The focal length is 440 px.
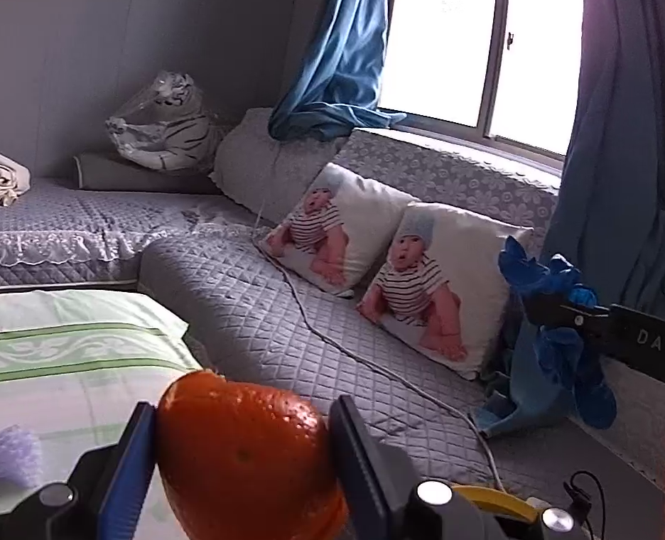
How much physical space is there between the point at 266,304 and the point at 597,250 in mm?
808

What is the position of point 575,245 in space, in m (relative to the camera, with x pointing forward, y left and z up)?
(0.927, -0.584, 0.067)

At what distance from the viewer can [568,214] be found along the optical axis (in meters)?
0.943

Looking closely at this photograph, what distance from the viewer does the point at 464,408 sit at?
2.703ft

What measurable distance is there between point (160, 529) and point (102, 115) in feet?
7.102

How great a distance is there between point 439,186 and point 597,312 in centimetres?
118.1

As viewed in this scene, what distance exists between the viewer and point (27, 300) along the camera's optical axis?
1.651 feet

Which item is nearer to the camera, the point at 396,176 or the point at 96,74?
the point at 396,176

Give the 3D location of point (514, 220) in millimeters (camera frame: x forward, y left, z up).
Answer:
(1132, -505, 140)

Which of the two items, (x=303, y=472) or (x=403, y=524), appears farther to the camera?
(x=303, y=472)

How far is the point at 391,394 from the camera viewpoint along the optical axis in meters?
0.792

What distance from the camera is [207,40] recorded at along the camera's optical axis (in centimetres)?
211.0

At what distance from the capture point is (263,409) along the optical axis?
106mm

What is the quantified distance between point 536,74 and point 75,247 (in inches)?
70.77

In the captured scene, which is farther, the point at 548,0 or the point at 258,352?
the point at 548,0

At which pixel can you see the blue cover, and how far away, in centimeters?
(563, 347), 20.7 centimeters

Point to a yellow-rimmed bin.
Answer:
(492, 503)

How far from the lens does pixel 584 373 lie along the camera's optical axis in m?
0.202

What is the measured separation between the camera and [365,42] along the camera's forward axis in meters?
1.890
